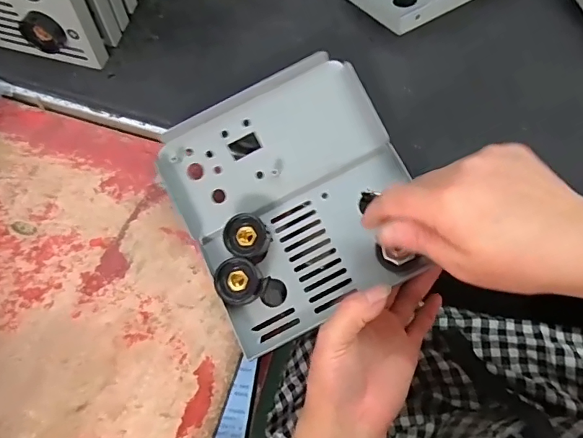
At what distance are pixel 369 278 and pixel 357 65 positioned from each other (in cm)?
17.1

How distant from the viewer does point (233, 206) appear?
13.52 inches

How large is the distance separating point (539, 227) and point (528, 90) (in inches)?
7.59

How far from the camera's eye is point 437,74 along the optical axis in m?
0.375

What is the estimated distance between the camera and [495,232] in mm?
227

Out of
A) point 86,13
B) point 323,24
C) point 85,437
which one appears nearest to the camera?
point 85,437

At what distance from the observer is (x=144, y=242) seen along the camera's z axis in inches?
13.94

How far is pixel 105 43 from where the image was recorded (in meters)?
0.388

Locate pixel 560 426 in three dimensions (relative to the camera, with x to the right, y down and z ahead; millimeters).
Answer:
(203, 156, 353)

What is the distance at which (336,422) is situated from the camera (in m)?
0.297

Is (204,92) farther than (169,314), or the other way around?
(204,92)

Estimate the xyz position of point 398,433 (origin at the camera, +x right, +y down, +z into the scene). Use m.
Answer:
(0.087, 0.174, 0.382)

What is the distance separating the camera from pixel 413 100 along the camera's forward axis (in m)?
0.366

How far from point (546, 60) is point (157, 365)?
0.378 meters

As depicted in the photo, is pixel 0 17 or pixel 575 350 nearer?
pixel 0 17

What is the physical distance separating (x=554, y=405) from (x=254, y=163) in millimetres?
327

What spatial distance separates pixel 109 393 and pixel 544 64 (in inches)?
16.08

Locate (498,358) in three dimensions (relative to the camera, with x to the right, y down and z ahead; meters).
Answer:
(0.197, 0.132, 0.443)

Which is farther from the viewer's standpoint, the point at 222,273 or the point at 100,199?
the point at 100,199

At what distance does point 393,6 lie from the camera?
0.376m

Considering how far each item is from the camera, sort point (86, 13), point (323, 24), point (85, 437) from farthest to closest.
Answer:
point (323, 24)
point (86, 13)
point (85, 437)

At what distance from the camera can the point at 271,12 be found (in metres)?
0.400

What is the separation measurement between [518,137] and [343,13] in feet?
0.576
